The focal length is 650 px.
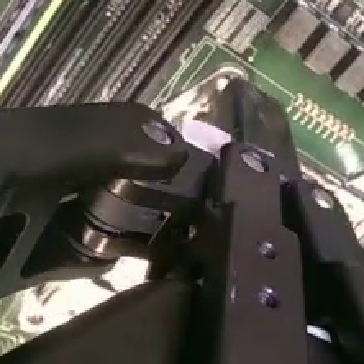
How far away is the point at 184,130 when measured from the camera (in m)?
0.126

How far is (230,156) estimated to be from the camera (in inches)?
4.40

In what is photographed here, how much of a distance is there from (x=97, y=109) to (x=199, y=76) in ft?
0.184

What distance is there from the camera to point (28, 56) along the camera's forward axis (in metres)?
0.149

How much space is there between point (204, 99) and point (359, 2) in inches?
1.75

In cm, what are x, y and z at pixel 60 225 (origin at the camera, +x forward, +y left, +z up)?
(10.5, 1.9, -0.7)

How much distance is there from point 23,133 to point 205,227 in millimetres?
30

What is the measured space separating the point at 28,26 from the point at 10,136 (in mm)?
63

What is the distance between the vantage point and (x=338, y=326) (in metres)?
0.091

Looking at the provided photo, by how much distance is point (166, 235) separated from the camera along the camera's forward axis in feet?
0.364

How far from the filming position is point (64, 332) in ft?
0.244

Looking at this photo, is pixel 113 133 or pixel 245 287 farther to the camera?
pixel 113 133

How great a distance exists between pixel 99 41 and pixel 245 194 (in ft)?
0.211

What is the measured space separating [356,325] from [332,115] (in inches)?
3.58

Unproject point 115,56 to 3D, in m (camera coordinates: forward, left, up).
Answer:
(0.152, 0.015, 0.029)

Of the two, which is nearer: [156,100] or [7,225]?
[7,225]

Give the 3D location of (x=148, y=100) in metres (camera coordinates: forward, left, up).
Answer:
(0.160, 0.008, 0.020)

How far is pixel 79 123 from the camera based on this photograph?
0.331 feet

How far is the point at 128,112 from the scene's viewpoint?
111 millimetres

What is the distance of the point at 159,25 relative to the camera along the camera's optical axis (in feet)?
0.488

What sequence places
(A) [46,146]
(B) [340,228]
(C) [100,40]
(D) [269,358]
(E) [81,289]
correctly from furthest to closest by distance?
(E) [81,289] → (C) [100,40] → (B) [340,228] → (A) [46,146] → (D) [269,358]

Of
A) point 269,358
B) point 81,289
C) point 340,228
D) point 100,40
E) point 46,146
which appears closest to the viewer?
point 269,358
